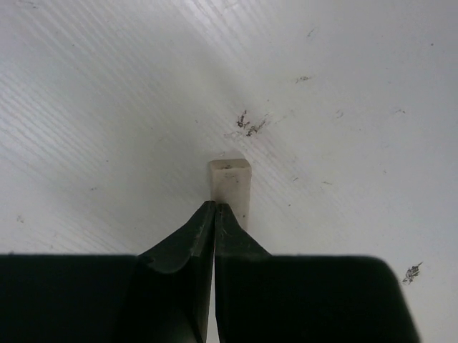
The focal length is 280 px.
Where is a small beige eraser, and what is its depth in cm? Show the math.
Location: (230, 174)
Endpoints: (211, 196), (249, 194)
Span in the image = sqrt((249 - 211)**2 + (196 - 194)**2) = 38 px
Actual span ~ 2.1 cm
Distance = focal length * actual span / span in the image = 280 * 2.1 / 38 = 15.5 cm
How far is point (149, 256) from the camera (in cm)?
7.7
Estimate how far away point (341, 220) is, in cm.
18.5
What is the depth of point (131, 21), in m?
0.112
